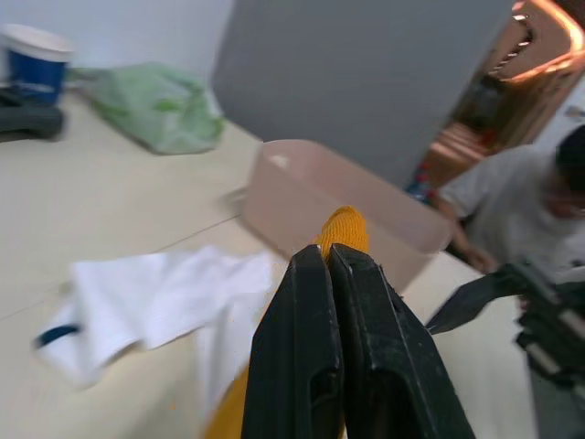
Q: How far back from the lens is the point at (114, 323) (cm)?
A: 25.4 centimetres
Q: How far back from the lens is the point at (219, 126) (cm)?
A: 61.4 centimetres
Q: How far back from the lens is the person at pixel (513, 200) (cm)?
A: 92.0 centimetres
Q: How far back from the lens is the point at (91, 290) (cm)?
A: 26.3 centimetres
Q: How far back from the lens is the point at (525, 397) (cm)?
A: 38.1 centimetres
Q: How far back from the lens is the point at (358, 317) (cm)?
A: 6.4 centimetres
